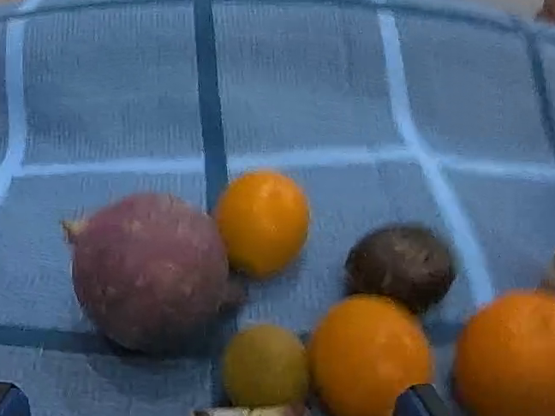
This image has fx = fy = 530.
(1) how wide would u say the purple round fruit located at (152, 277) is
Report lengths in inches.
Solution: 1.8 inches, roughly.
